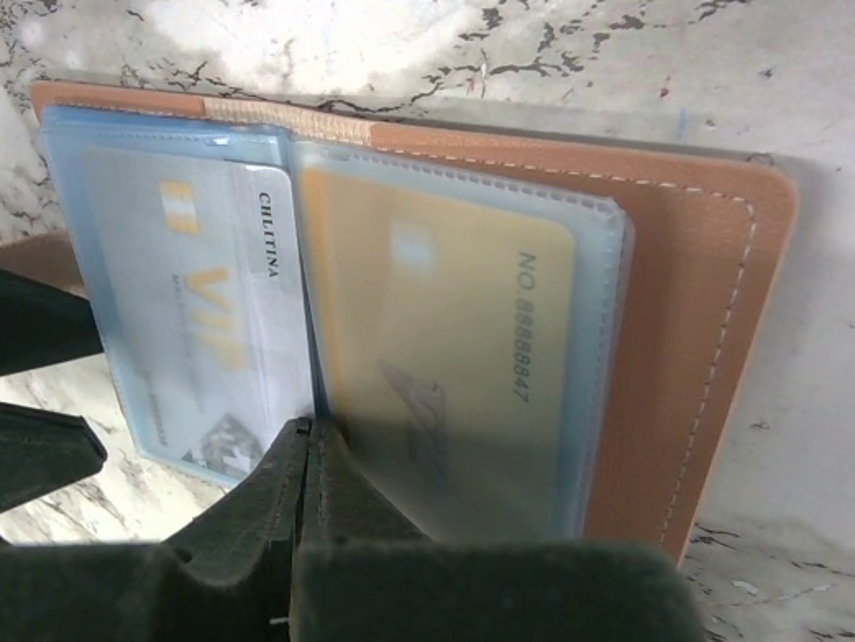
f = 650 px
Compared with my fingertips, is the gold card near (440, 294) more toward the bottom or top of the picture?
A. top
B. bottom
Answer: A
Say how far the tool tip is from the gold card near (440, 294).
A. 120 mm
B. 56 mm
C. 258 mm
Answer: B
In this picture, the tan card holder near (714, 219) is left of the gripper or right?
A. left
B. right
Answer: B
